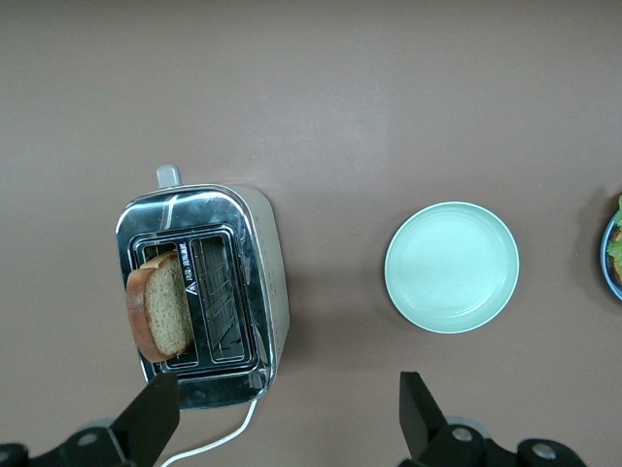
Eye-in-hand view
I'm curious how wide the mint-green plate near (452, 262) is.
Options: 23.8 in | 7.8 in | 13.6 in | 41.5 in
7.8 in
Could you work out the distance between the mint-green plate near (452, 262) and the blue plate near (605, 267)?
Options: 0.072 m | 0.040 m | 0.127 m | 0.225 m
0.225 m
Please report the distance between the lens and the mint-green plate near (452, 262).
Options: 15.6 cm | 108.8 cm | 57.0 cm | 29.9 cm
57.0 cm
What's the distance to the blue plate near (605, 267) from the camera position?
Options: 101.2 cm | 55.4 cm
55.4 cm
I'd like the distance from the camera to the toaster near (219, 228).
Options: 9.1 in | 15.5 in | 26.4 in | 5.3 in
15.5 in
